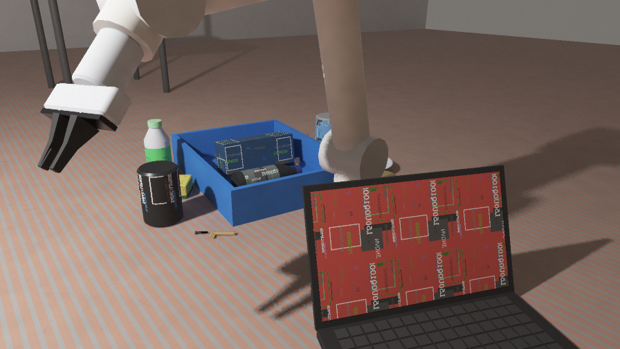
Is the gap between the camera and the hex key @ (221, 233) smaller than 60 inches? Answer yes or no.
Yes.
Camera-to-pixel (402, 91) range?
79.6 inches.
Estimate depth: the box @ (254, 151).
41.6 inches.
